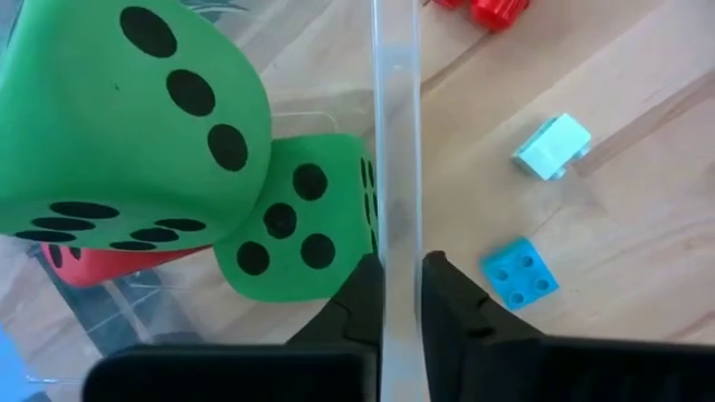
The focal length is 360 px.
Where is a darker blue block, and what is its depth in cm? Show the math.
Location: (520, 277)
Edges: (495, 290), (540, 260)
Apparent size = √((540 − 495)² + (290 − 260)²) = 54 px
Physical size ≈ 3.1 cm
Depth = focal length × physical size / apparent size = 360 × 3.1 / 54 = 20.7 cm
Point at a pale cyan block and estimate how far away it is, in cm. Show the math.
Location: (556, 145)
Edges: (531, 172), (579, 124)
Apparent size = √((579 − 531)² + (172 − 124)²) = 68 px
Physical size ≈ 3.4 cm
Depth = focal length × physical size / apparent size = 360 × 3.4 / 68 = 18.0 cm
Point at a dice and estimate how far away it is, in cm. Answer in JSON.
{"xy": [288, 257], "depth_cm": 16.9}
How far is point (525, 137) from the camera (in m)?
0.22
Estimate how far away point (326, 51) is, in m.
0.24
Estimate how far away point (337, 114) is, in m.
0.25
